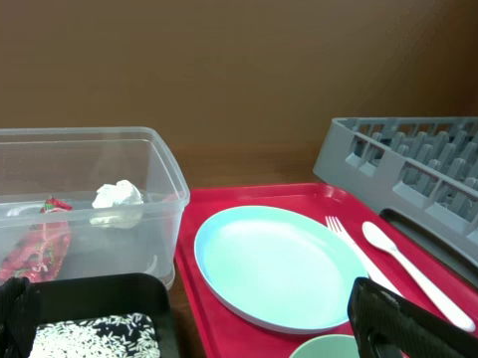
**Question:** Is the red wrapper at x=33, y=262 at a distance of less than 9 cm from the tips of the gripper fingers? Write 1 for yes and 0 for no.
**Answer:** 0

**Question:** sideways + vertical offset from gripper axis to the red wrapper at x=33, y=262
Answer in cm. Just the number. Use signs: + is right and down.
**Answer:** [-12.7, 9.8]

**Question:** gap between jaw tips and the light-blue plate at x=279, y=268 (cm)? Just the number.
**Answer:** 28.3

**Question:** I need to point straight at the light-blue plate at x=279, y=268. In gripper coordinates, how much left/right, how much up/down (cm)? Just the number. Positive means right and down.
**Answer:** [9.3, 17.1]

